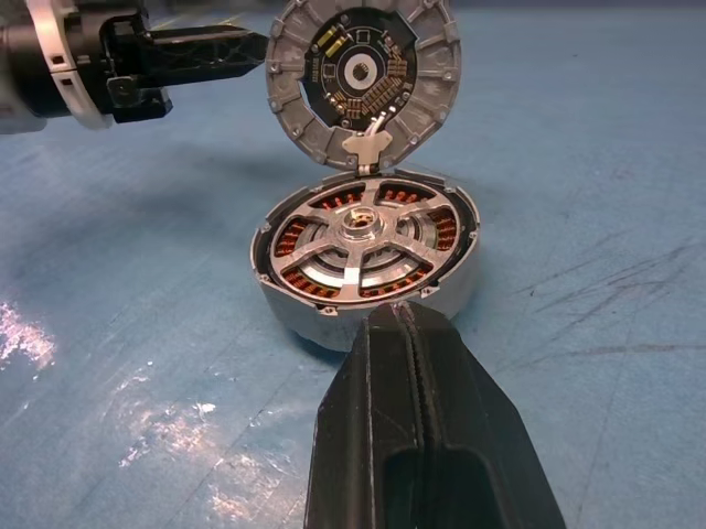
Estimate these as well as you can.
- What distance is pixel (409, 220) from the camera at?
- 18.4 cm or so.
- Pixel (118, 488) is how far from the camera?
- Looks like 15.4 cm.
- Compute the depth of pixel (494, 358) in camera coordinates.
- 16.7 cm, roughly.
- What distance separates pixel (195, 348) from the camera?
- Estimated at 19.7 cm.
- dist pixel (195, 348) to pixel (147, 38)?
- It's about 16.2 cm.
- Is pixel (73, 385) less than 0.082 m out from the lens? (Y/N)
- N
